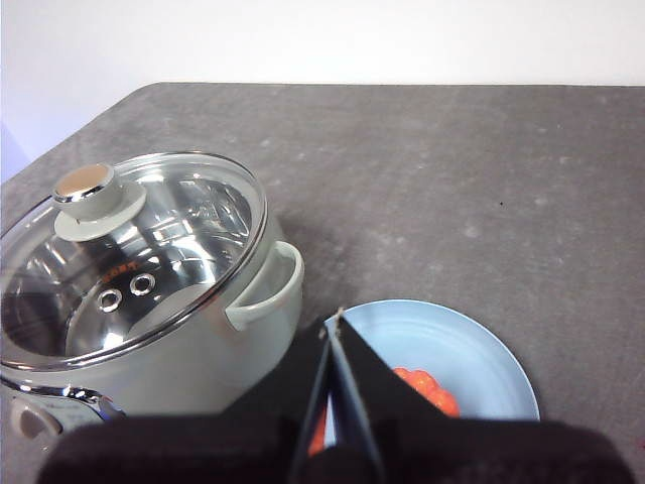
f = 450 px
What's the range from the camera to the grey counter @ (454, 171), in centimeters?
57 centimeters.
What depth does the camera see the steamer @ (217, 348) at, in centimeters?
32 centimeters.
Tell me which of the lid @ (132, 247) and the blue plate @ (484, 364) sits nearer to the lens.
The blue plate.
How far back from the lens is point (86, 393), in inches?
11 inches.
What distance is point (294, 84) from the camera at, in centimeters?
86 centimeters.
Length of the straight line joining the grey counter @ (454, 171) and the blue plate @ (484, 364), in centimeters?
28 centimeters.
